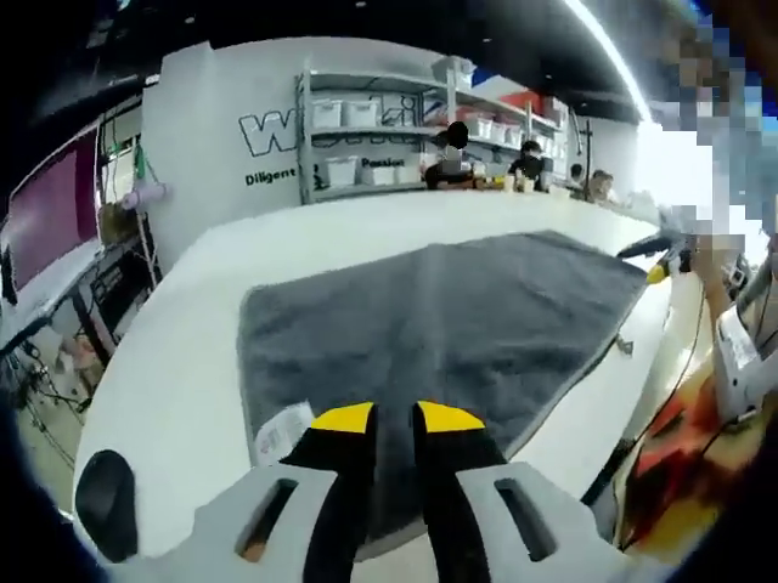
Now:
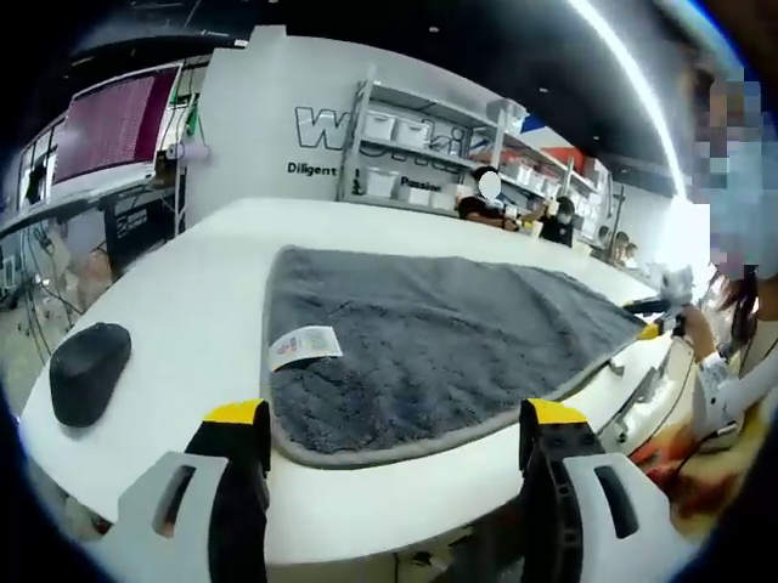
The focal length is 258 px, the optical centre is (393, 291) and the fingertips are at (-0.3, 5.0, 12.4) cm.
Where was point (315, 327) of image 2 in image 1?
[292, 408]
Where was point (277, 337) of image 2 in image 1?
[258, 427]
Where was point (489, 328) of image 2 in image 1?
[483, 337]
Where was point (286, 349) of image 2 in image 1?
[267, 447]
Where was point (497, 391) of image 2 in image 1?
[493, 426]
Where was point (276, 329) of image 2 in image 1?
[256, 416]
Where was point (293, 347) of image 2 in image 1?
[273, 445]
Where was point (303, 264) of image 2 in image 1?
[272, 310]
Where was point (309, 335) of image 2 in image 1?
[287, 423]
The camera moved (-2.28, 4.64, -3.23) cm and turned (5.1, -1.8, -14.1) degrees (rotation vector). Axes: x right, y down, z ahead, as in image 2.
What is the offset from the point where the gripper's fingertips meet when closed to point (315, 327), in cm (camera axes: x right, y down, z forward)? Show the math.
Match in image 1: (292, 408)
Lens distortion: too large to triangulate
Depth ~ 18.2 cm
Right of the camera ~ -5.7 cm
Down from the camera ~ 2.7 cm
From the fingertips = (right, down, depth) - fingertips = (-5.7, 2.7, 18.2) - (-0.3, 5.0, 12.4) = (-5.4, -2.3, 5.8) cm
Is that point where the fingertips would close? no
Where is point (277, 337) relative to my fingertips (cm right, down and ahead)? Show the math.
Match in image 1: (258, 427)
Lens distortion: too large to triangulate
Depth ~ 17.5 cm
Right of the camera ~ -8.6 cm
Down from the camera ~ 3.4 cm
From the fingertips = (right, down, depth) - fingertips = (-8.6, 3.4, 17.5) - (-0.3, 5.0, 12.4) = (-8.3, -1.6, 5.1) cm
Is that point where the fingertips would close? no
